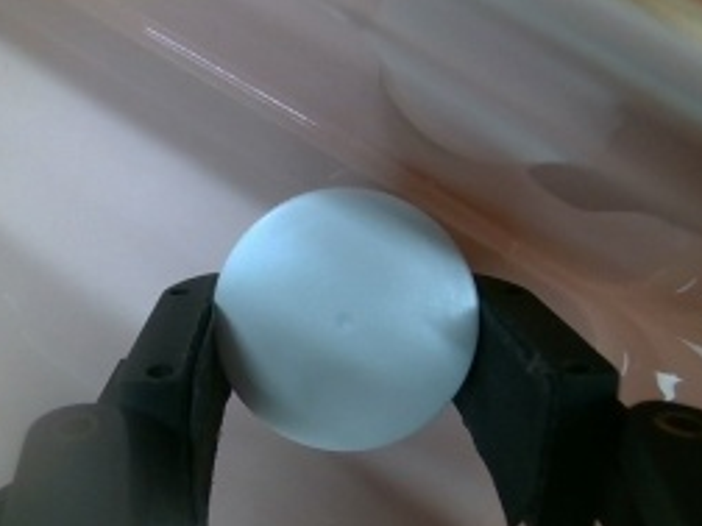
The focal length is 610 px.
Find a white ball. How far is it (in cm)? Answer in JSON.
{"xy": [346, 299], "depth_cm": 8.9}
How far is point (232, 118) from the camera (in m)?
0.152
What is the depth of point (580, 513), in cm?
7.4
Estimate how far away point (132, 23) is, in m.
0.151
